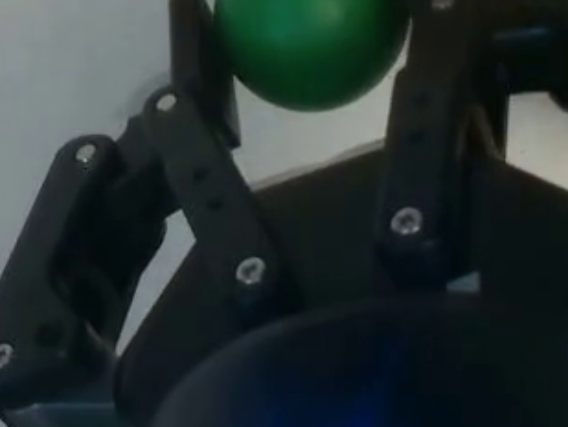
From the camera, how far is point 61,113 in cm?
39.8

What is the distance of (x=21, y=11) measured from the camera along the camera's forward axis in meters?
0.374

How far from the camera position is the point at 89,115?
40.0cm

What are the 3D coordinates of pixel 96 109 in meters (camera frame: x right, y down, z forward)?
(-0.068, -0.038, 0.400)

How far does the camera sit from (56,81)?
391 millimetres

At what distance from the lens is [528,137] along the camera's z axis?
0.434 m

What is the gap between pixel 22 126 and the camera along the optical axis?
1.310 ft

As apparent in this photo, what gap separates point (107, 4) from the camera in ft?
1.238

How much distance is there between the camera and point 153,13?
1.253ft

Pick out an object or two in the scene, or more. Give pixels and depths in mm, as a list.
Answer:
- ball (307, 11): 198 mm
